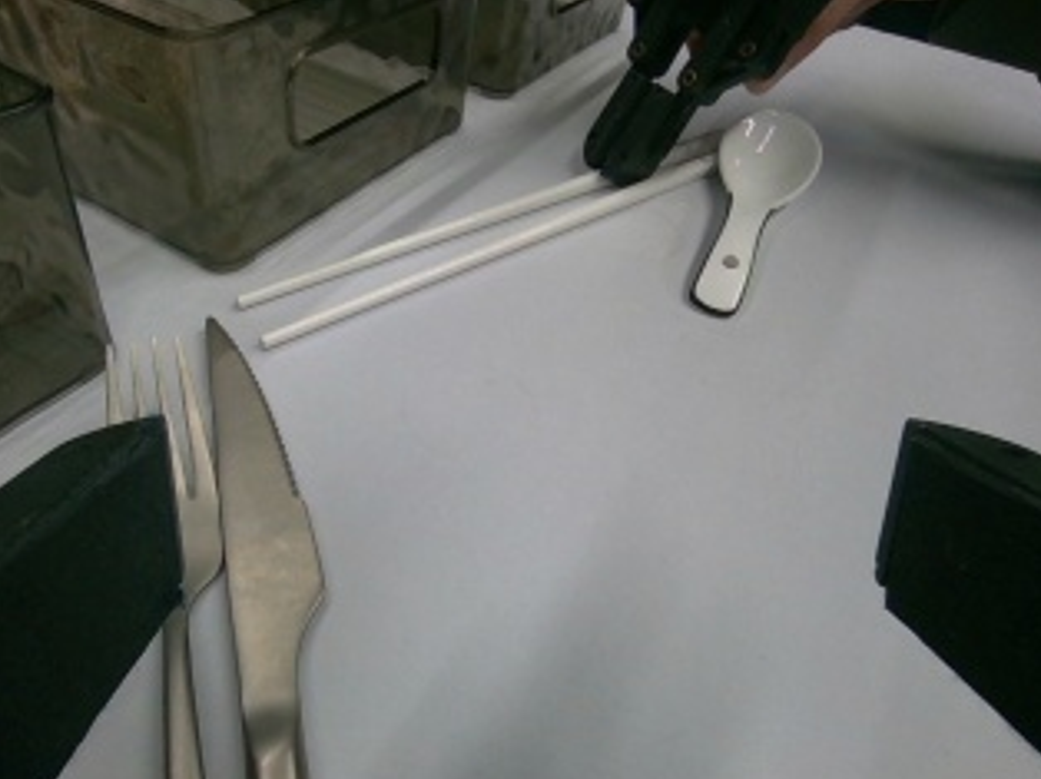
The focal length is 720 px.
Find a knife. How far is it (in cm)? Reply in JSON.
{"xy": [270, 551], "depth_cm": 16.9}
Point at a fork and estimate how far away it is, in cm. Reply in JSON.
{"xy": [197, 498], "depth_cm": 17.8}
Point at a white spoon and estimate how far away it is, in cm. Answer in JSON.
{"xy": [770, 154], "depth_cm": 30.8}
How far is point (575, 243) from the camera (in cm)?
27.2
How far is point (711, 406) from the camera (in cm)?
22.2
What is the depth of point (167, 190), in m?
0.223
